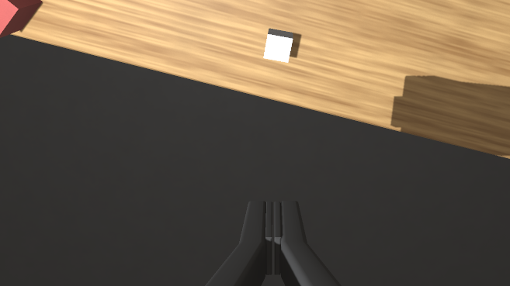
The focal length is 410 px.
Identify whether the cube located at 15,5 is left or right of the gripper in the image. It's left for the cube located at 15,5.
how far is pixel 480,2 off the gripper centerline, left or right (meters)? Just about 0.188 meters right.
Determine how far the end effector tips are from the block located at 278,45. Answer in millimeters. That's about 224 millimeters.
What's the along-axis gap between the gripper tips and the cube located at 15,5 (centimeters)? Something like 21.9 centimeters.
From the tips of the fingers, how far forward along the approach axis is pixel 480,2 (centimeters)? Around 24.1 centimeters to go.
